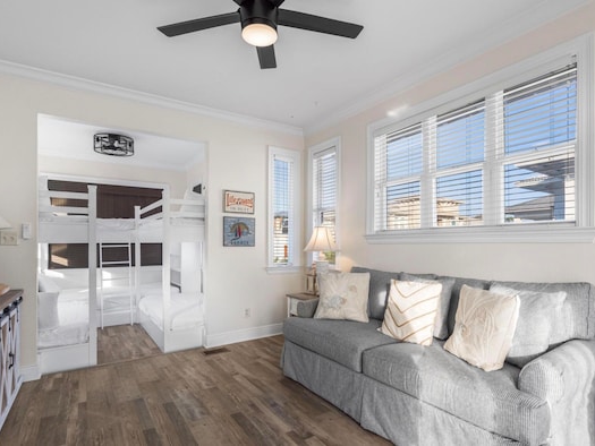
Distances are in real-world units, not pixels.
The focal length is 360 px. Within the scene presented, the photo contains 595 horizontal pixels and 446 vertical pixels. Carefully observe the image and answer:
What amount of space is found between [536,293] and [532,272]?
1.25 ft

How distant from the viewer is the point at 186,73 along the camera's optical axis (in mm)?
3423

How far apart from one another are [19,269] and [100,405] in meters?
1.48

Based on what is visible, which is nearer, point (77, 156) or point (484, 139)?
point (484, 139)

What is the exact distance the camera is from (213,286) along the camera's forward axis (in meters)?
4.29

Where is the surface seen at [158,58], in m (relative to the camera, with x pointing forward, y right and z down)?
(3.15, -1.19, -1.42)

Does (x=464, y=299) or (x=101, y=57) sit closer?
(x=464, y=299)

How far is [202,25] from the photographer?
211 cm

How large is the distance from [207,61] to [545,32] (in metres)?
2.64

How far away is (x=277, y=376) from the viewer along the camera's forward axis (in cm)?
327

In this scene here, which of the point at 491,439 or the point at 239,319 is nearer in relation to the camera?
the point at 491,439

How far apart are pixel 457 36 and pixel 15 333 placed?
14.0 feet

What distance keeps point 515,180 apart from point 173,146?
461 centimetres

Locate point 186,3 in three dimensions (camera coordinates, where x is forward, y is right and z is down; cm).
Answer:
(243, -73, -146)

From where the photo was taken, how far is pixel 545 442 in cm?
155

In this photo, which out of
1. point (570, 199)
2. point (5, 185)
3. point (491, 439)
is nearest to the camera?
point (491, 439)

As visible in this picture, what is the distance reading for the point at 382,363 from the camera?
2.25 m

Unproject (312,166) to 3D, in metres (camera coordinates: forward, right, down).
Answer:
(4.88, 0.21, -0.77)

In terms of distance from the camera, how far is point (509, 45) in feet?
8.50

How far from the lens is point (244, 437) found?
7.54 feet

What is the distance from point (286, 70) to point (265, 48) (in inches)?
43.0

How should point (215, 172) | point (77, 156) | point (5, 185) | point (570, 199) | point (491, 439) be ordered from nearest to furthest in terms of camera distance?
point (491, 439) → point (570, 199) → point (5, 185) → point (215, 172) → point (77, 156)

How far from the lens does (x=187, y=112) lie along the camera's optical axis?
13.8 feet
